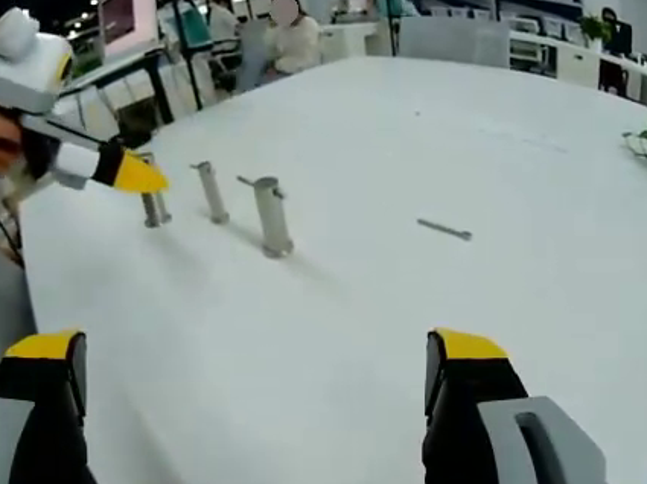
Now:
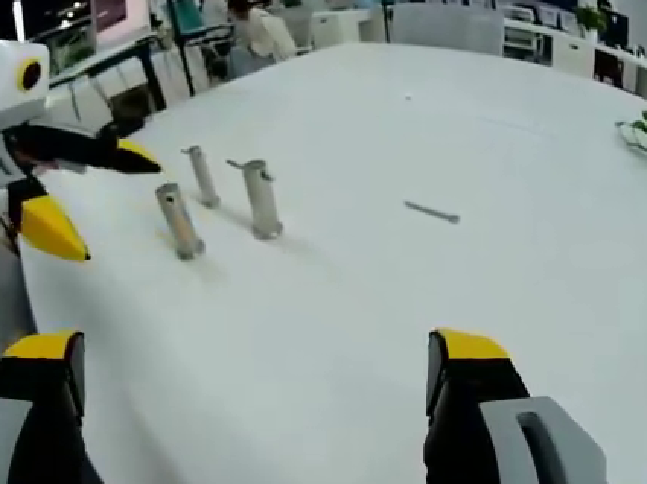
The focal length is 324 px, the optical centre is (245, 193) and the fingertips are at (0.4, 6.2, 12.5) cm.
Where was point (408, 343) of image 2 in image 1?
[414, 357]
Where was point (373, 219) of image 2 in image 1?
[383, 237]
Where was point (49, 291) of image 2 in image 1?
[52, 298]
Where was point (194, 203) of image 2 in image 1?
[202, 219]
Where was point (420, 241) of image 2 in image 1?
[429, 258]
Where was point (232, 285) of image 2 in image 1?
[239, 298]
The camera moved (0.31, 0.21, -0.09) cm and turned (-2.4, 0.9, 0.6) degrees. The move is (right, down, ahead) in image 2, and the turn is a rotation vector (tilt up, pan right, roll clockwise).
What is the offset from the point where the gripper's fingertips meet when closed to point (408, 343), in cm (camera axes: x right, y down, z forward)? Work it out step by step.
Same point in image 1: (414, 357)
Lens distortion: too large to triangulate
Estimated depth ≈ 15.9 cm
Right of the camera ≈ 9.6 cm
Down from the camera ≈ 8.8 cm
Offset = (right, down, depth) - fingertips = (9.6, 8.8, 15.9) - (0.4, 6.2, 12.5) = (9.2, 2.6, 3.4) cm
Is that point where the fingertips would close? no
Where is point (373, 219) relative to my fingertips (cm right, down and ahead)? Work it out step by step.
Same point in image 1: (383, 237)
Lens distortion: small
Without the rotation = (383, 237) rotated by (2.4, -0.9, -0.6) degrees = (377, 222)
Parallax in x = 377 - 373 = 4 px, too small to triangulate
Estimated depth ≈ 25.9 cm
Right of the camera ≈ 10.9 cm
Down from the camera ≈ 2.2 cm
Offset = (right, down, depth) - fingertips = (10.9, 2.2, 25.9) - (0.4, 6.2, 12.5) = (10.5, -4.0, 13.4) cm
Is that point where the fingertips would close? no
